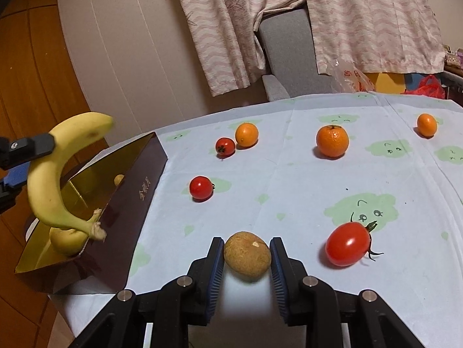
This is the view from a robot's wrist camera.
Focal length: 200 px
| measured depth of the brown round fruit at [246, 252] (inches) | 4 |
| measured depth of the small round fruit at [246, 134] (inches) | 11 |
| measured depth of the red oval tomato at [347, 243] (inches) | 4 |
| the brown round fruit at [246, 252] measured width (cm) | 3 |
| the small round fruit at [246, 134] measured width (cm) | 3 |
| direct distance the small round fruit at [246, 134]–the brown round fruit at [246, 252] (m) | 0.21 |
